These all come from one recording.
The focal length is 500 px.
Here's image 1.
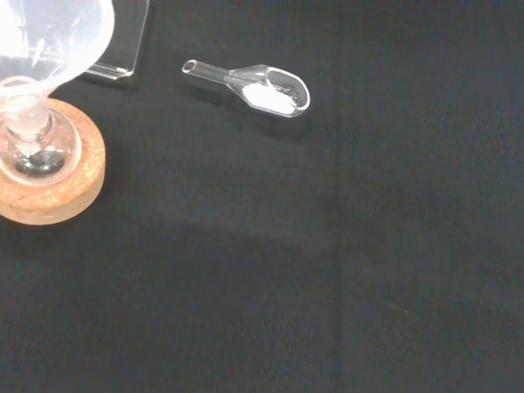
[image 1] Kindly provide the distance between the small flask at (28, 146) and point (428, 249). 306 millimetres
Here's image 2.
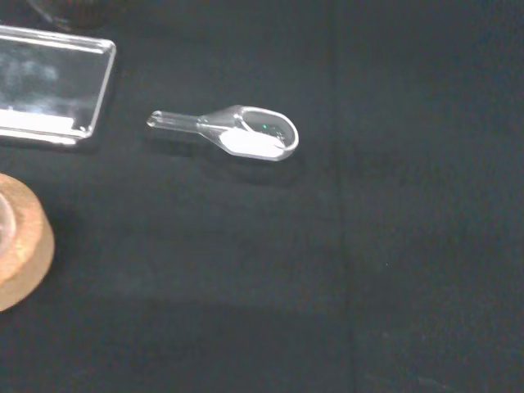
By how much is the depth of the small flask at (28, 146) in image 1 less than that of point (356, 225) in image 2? 49 millimetres
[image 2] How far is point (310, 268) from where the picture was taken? 321 millimetres
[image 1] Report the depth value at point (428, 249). 415 millimetres
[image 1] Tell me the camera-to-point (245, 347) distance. 340 millimetres
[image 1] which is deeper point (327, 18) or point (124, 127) point (327, 18)
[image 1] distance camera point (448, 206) 440 millimetres
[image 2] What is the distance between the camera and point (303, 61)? 427 millimetres
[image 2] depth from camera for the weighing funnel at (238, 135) 364 millimetres
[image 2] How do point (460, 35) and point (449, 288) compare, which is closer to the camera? point (449, 288)
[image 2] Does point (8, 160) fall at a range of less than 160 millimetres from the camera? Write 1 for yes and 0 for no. 0
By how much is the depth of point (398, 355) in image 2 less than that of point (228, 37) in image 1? 137 millimetres
